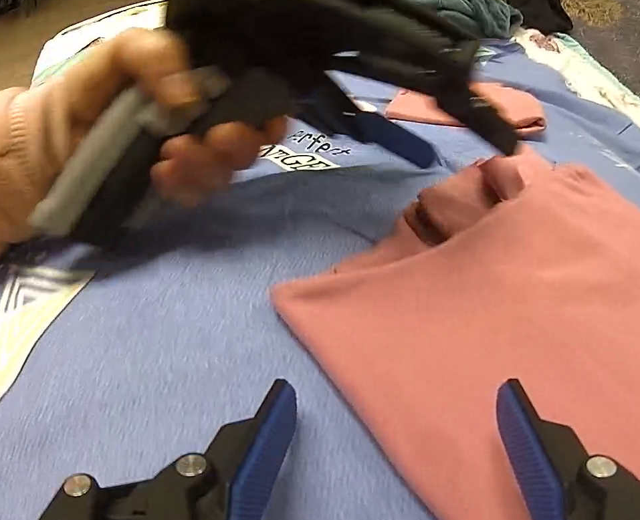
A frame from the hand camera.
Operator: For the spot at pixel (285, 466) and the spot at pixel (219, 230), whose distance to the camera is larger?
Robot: Between the spot at pixel (285, 466) and the spot at pixel (219, 230), the greater distance from the camera belongs to the spot at pixel (219, 230).
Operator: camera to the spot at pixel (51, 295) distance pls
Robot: Measured from the camera, the spot at pixel (51, 295) is 15.0 centimetres away.
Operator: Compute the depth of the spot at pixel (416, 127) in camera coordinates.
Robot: The spot at pixel (416, 127) lies at roughly 41.8 centimetres from the camera.
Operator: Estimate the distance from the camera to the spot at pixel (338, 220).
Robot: The spot at pixel (338, 220) has a depth from the camera of 20.6 centimetres.
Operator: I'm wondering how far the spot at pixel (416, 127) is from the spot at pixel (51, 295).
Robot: In the real scene, the spot at pixel (51, 295) and the spot at pixel (416, 127) are separated by 37.8 centimetres, point to point.
